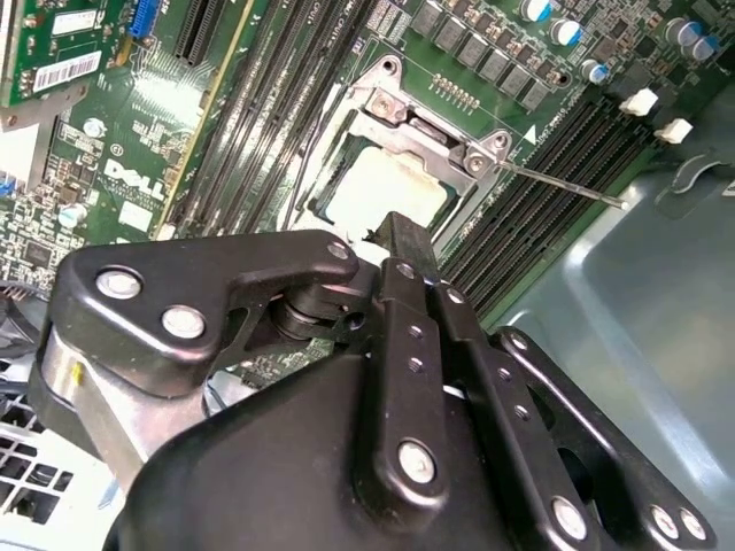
Q1. farther from camera: the point at (75,84) or the point at (539,351)?
A1. The point at (75,84).

Q2. Compare the point at (37,318) with the point at (148,181): which one is closer to the camera?
A2. The point at (148,181).

Q3. What is the Euclidean distance between the point at (539,351) and the point at (37,318), in inches?
A3. 10.4 in.

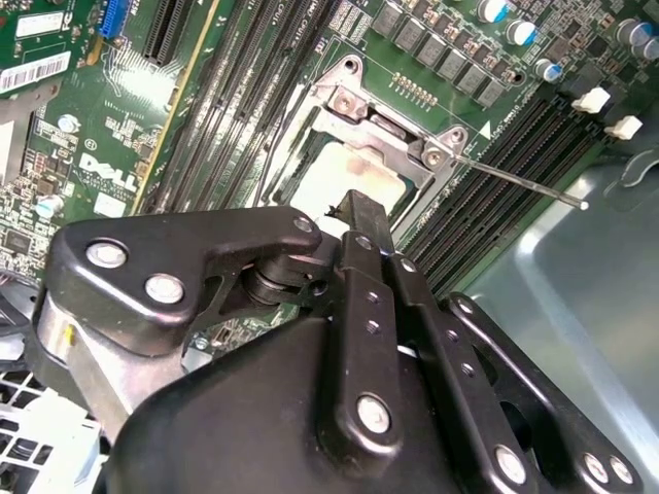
Q4. farther from camera: the point at (555,397) or the point at (458,93)?
A4. The point at (458,93).

Q5. Compare the point at (182,289) with the point at (342,124): which one is closer to the camera?
A5. The point at (182,289).

Q6. What is the Euclidean distance between the point at (555,397) and the point at (458,245), in inches?
A6. 4.7 in.

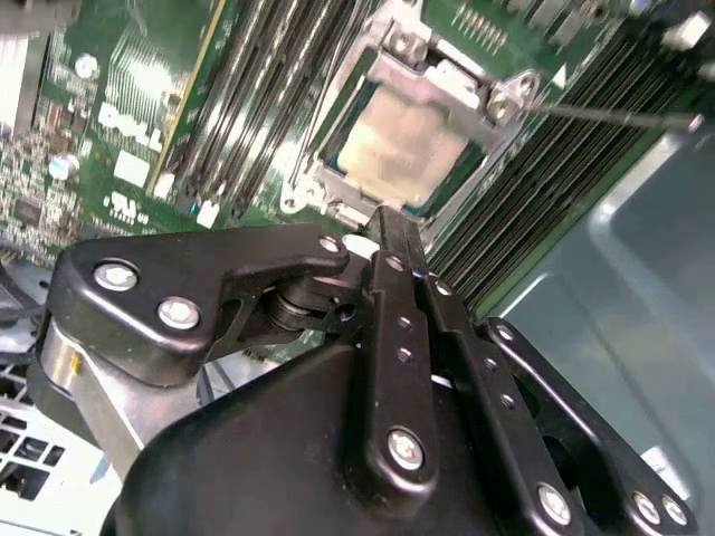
Q7. farther from camera: the point at (263,315) or the point at (236,375)?
A7. The point at (236,375).

Q8. Compare the point at (132,251) with the point at (189,39): which one is closer to the camera?
A8. The point at (132,251).

Q9. What is the Euclidean distance between the point at (189,39) and the point at (364,118), in inches?
A9. 2.8 in.

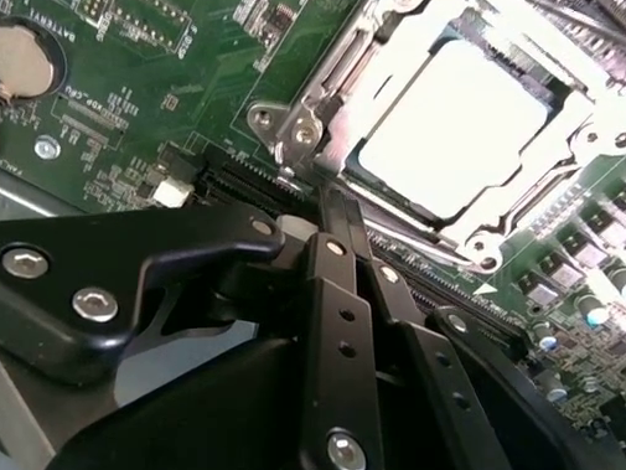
Q10. farther from camera: the point at (255,308) or the point at (372,390)?
A10. The point at (255,308).

Q11. Compare the point at (581,279) with the point at (37,149): which one is closer to the camera?
A11. The point at (37,149).

Q12. What is the Euclidean distance between the point at (372,390) and the point at (581,279), in inches?
A12. 5.4 in.

